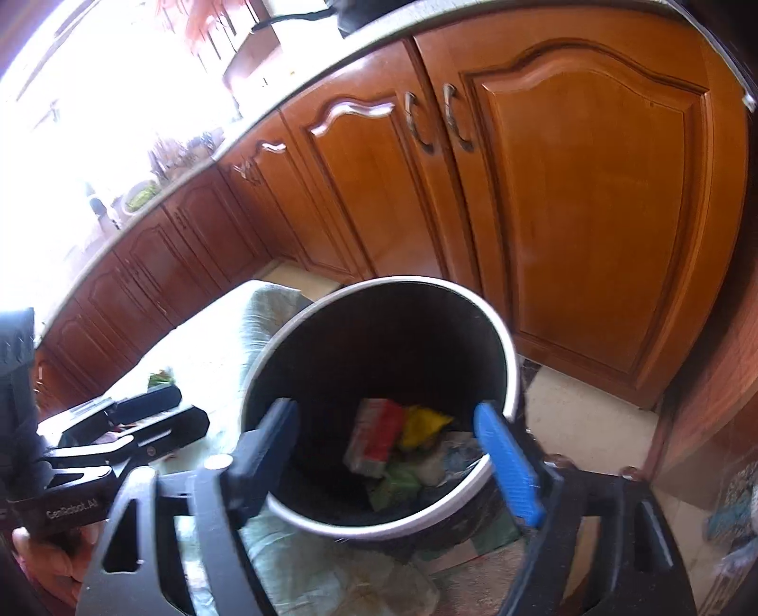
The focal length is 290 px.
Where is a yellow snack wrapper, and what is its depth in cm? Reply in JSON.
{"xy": [421, 423], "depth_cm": 30.3}
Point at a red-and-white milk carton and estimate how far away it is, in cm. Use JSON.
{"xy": [374, 443], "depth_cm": 28.3}
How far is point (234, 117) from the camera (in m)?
1.148
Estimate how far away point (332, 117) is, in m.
0.489
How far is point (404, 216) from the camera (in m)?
0.595
